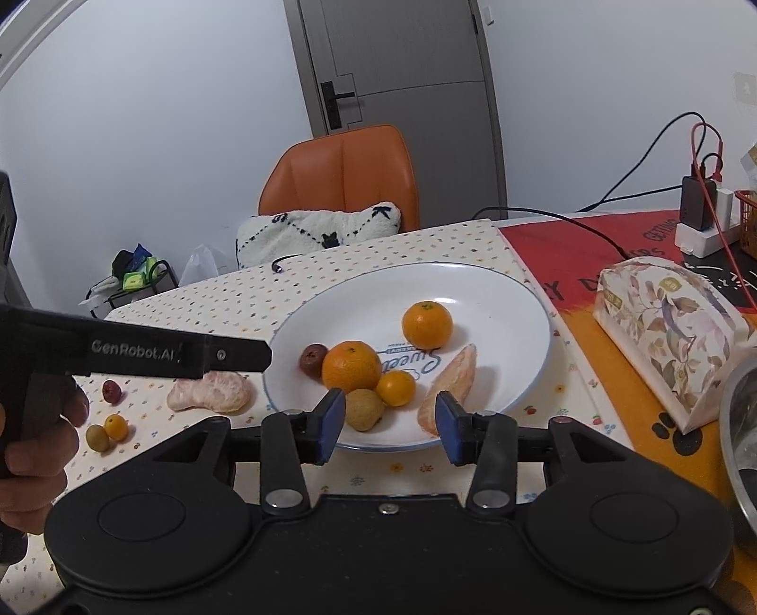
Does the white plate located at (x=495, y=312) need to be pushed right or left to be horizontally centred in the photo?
left
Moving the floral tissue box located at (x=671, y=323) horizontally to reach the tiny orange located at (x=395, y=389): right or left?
left
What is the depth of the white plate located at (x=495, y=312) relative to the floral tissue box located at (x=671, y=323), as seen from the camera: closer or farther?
farther
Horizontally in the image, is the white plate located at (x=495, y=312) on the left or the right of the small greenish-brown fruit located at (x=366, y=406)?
right
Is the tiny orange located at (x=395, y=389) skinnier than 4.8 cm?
yes
